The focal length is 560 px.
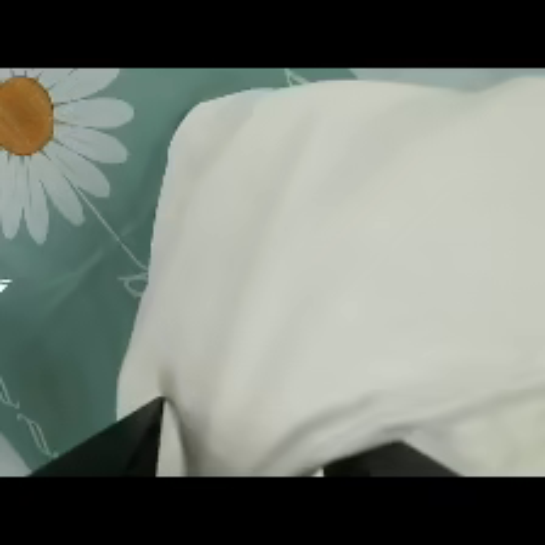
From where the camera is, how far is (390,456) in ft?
0.471

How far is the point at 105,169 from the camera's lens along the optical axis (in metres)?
0.274

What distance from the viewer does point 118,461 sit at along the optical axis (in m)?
0.142

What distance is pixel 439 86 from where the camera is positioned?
0.778ft

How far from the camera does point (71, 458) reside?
0.141 meters

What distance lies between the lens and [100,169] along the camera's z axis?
0.275 meters

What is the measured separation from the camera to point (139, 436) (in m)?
0.159

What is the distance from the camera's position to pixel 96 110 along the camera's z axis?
0.884 ft

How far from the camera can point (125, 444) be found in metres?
0.152
